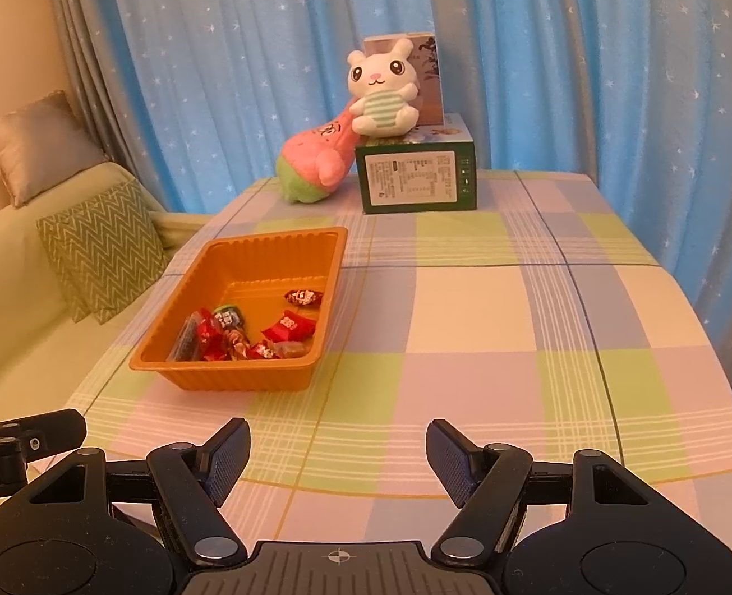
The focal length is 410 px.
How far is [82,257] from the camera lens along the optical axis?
1113mm

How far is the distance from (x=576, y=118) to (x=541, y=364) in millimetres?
663

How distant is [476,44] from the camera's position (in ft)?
2.500

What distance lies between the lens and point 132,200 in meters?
1.274

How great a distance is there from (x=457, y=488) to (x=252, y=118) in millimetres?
1286

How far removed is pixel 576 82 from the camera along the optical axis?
0.731 metres

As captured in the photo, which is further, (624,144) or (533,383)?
(624,144)

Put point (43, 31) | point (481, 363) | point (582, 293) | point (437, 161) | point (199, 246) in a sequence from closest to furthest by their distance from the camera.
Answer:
point (481, 363) < point (582, 293) < point (437, 161) < point (199, 246) < point (43, 31)

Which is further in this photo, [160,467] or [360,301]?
[360,301]

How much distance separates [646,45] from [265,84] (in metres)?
0.985

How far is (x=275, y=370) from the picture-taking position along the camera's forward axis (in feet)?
1.278

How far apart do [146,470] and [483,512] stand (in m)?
0.071

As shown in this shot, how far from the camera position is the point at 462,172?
680 millimetres

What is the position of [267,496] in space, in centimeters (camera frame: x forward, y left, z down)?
(32.8, 8.3, 17.1)

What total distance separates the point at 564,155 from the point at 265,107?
82.0 cm

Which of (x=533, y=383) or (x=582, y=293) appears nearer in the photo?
(x=533, y=383)

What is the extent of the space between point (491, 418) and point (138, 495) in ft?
1.137

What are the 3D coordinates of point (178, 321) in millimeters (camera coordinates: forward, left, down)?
(477, 228, 27)

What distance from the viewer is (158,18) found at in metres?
1.053

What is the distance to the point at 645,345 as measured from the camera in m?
0.409

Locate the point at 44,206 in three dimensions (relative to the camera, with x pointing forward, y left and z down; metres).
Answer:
(1.098, 1.080, -0.334)

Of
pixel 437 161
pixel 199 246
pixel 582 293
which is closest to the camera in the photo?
pixel 582 293

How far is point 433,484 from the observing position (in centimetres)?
32.3
